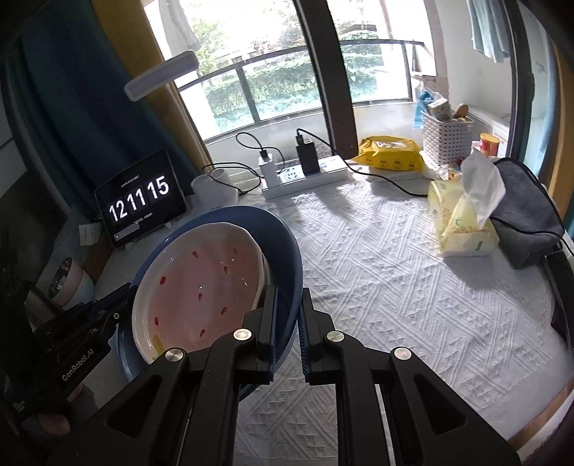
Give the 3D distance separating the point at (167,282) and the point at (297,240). 22.5 centimetres
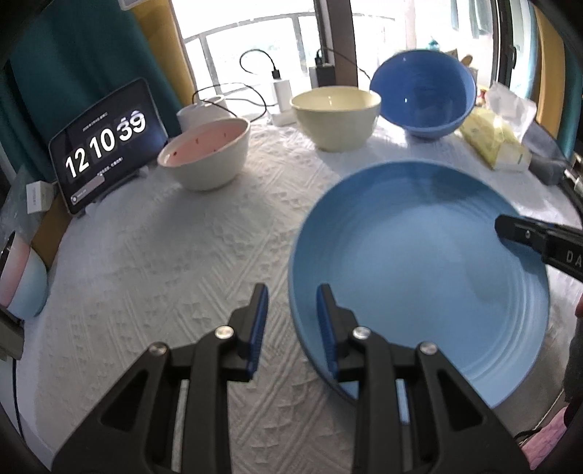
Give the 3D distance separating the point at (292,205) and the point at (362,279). 10.9 centimetres
